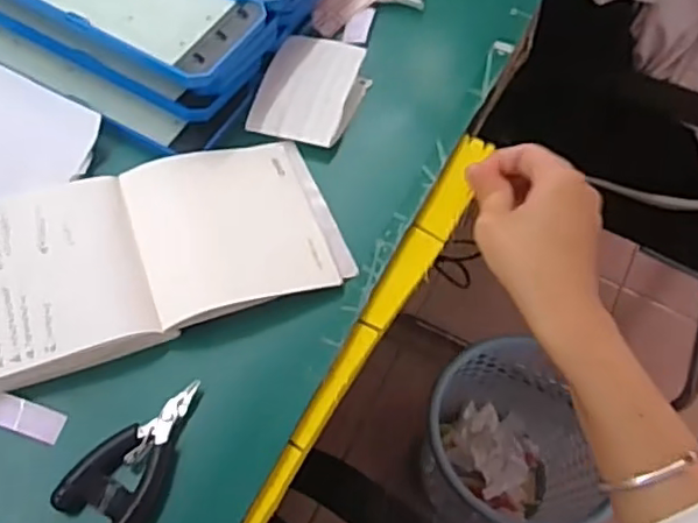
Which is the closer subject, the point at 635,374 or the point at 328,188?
the point at 635,374

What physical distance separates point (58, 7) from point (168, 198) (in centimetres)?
14.9

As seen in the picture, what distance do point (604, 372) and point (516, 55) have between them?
0.969ft

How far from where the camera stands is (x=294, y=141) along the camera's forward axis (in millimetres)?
513

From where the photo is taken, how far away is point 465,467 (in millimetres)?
1134

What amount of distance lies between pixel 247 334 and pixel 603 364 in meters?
0.201

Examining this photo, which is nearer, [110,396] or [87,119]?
[110,396]

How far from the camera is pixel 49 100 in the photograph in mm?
498

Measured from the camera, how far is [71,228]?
43.8 centimetres

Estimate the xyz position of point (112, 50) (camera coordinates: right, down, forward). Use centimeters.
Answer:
(-16.1, -14.3, 48.3)

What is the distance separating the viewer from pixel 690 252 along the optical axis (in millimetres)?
988

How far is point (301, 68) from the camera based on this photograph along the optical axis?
0.537 meters

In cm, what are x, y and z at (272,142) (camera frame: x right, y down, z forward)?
(-5.5, -8.3, 51.0)

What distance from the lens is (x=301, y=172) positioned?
1.631 feet

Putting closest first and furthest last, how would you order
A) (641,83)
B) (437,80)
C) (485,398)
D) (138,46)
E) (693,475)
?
(693,475) < (138,46) < (437,80) < (641,83) < (485,398)

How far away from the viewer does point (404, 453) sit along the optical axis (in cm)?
121.4

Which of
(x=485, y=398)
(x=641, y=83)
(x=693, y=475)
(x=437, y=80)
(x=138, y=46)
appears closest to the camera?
(x=693, y=475)

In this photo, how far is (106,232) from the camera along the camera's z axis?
17.49 inches

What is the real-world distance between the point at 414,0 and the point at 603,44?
34.8 cm

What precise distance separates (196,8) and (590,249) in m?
0.303

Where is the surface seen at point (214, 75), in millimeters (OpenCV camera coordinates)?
(-89, -122, 472)

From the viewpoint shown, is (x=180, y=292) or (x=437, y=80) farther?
(x=437, y=80)

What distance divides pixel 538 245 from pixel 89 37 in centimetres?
32.4
